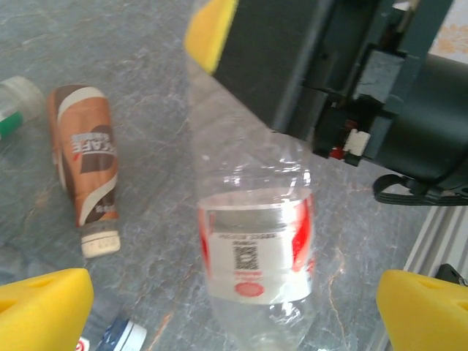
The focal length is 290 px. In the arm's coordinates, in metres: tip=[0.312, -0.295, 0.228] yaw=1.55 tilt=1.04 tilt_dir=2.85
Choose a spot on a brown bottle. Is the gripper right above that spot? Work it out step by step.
Brown bottle: pixel (85, 156)
Going straight down, the gripper lands at: (141, 320)
Offset right in the picture ≈ -0.077 m
Offset up in the picture ≈ 0.128 m
Picture right, in the arm's axes = (cos(yaw), sin(yaw)) = (cos(1.55), sin(1.55)) = (0.021, 1.000)
Picture up, in the arm's axes = (-sin(yaw), cos(yaw)) = (-1.000, 0.021)
Move = offset right × picture right + offset up × picture up = -0.077 × (0.021, 1.000) + 0.128 × (-1.000, 0.021) = (-0.130, -0.074) m
New position = tip + move = (0.312, -0.295) + (-0.130, -0.074) = (0.182, -0.369) m
Distance to move = √((-0.130)² + (-0.074)²) = 0.150 m
Lined up (within 0.02 m)? 0.150 ≥ 0.02, so no
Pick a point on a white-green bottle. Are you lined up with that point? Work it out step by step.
White-green bottle: pixel (22, 99)
Going straight down, the gripper lands at: (141, 320)
Offset right in the picture ≈ -0.146 m
Offset up in the picture ≈ 0.183 m
Picture right, in the arm's axes = (cos(yaw), sin(yaw)) = (cos(1.55), sin(1.55)) = (0.021, 1.000)
Picture up, in the arm's axes = (-sin(yaw), cos(yaw)) = (-1.000, 0.021)
Move = offset right × picture right + offset up × picture up = -0.146 × (0.021, 1.000) + 0.183 × (-1.000, 0.021) = (-0.186, -0.142) m
New position = tip + move = (0.312, -0.295) + (-0.186, -0.142) = (0.126, -0.437) m
Distance to move = √((-0.186)² + (-0.142)²) = 0.234 m
Lined up (within 0.02 m)? 0.234 ≥ 0.02, so no
